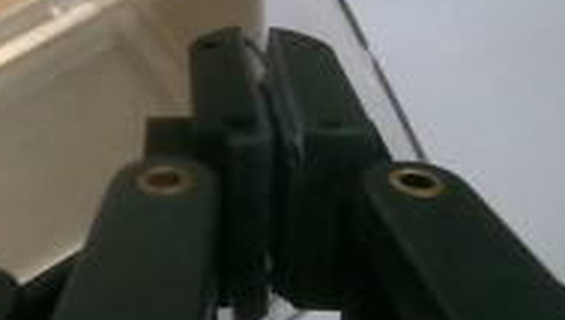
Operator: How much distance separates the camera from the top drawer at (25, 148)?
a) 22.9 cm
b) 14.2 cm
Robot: a)
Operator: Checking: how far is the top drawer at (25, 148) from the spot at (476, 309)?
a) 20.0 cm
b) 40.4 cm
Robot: a)
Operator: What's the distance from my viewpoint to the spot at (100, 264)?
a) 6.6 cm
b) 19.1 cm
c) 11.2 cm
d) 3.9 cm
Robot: a)
